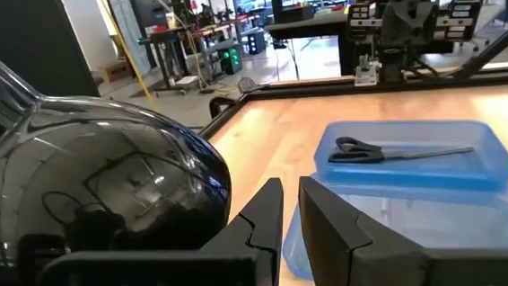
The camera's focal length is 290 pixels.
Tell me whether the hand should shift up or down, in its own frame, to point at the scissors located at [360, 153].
The gripper should go down.
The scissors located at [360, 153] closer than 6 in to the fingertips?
No
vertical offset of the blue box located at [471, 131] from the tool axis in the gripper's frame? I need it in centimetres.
Shift 7.3 cm down.
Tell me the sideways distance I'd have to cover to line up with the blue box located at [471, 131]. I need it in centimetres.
It comes to 27.6 cm right.
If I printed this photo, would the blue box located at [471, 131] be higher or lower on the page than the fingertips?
In the photo, the blue box located at [471, 131] appears higher than the fingertips.
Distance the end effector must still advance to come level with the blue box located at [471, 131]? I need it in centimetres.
That'd be 27.3 cm.
